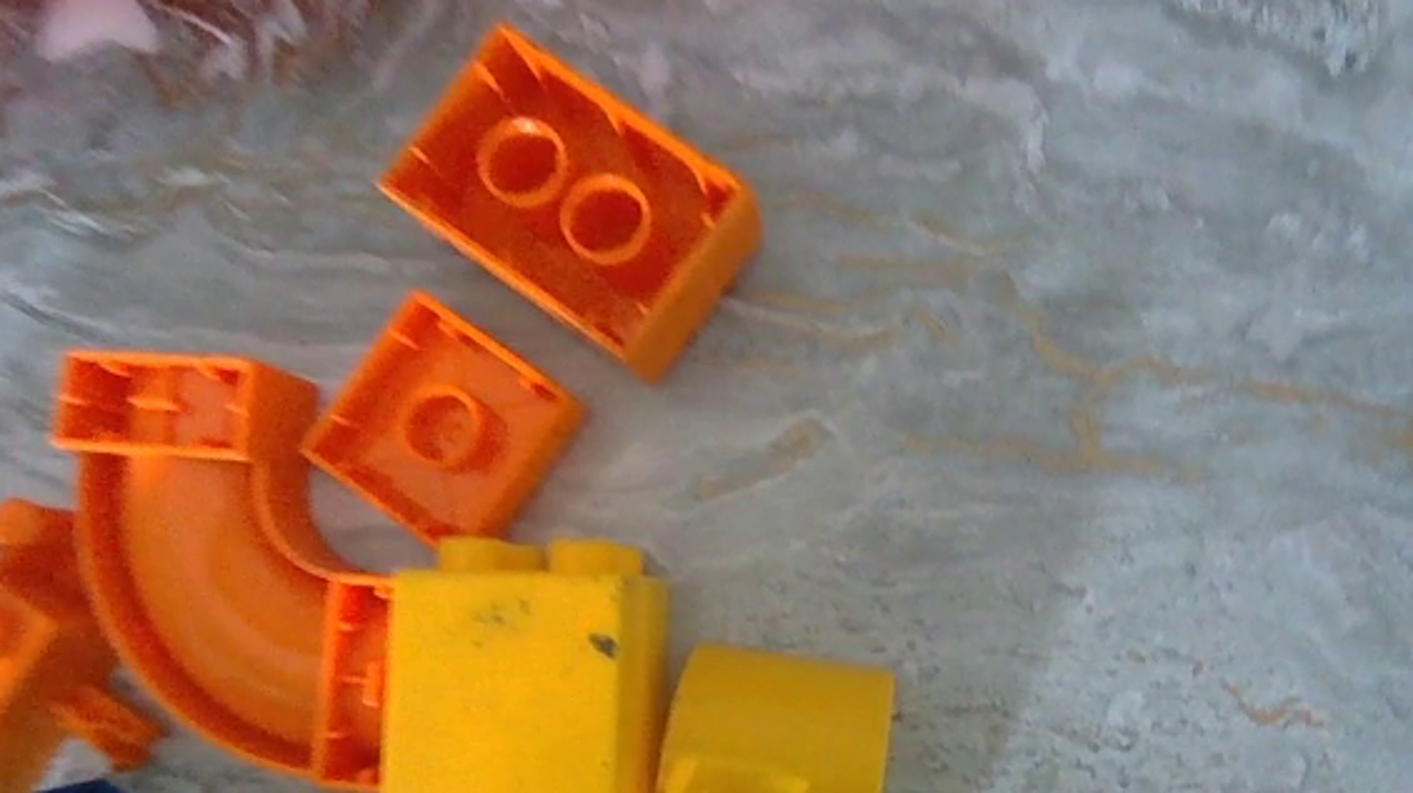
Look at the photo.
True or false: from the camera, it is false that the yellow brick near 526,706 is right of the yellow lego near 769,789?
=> true
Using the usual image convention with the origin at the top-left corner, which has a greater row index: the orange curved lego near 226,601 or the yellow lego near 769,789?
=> the yellow lego
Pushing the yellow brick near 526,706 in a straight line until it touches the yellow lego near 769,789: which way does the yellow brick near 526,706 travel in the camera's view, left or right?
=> right
